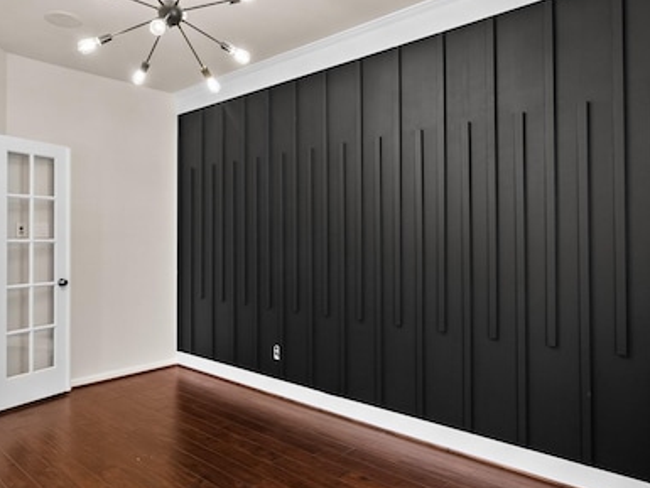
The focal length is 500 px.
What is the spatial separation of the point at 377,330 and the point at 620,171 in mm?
1863

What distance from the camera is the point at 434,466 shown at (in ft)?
10.3

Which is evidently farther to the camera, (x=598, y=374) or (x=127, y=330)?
(x=127, y=330)

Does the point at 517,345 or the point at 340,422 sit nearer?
the point at 517,345

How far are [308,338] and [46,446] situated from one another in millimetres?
2067

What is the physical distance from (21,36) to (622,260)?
14.5ft

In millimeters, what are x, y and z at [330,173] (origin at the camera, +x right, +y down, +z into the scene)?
(26, -581, 4043)

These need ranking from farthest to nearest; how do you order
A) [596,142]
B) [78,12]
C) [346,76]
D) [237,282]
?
[237,282] > [346,76] > [78,12] > [596,142]

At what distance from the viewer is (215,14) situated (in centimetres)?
343

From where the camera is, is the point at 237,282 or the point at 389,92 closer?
the point at 389,92

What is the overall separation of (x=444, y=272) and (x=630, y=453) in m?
1.36

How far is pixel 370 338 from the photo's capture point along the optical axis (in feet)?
12.5

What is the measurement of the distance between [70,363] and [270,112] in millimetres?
2961

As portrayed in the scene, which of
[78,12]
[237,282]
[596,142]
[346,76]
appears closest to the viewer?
[596,142]

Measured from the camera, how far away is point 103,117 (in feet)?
15.6

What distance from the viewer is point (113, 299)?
191 inches

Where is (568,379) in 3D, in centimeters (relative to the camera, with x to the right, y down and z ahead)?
(135, 76, 292)

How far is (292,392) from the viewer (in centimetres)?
430

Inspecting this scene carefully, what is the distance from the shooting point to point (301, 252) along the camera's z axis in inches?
168

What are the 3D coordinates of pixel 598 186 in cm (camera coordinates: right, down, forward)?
(147, -31, 281)

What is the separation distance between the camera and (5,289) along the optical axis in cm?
386

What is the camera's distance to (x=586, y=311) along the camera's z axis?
2.84 meters

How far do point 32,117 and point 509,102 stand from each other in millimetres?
3910
